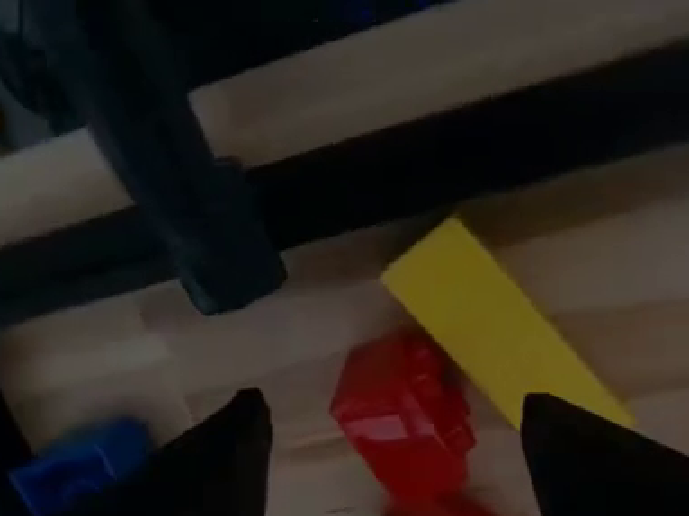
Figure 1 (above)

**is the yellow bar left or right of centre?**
right

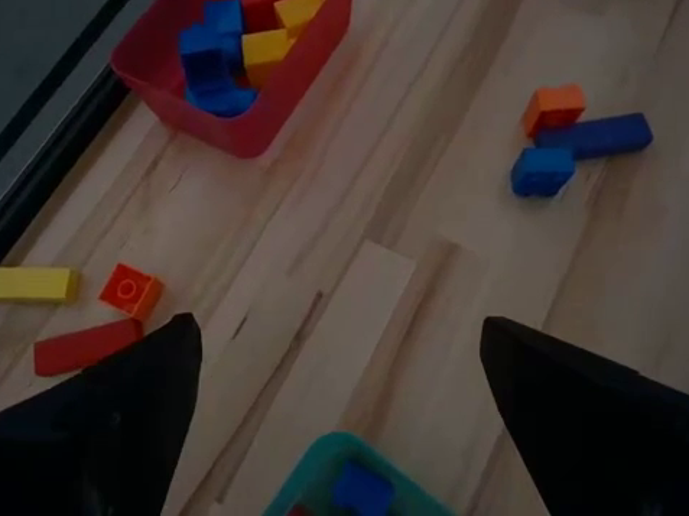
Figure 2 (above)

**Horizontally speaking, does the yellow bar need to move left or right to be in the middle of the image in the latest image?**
right

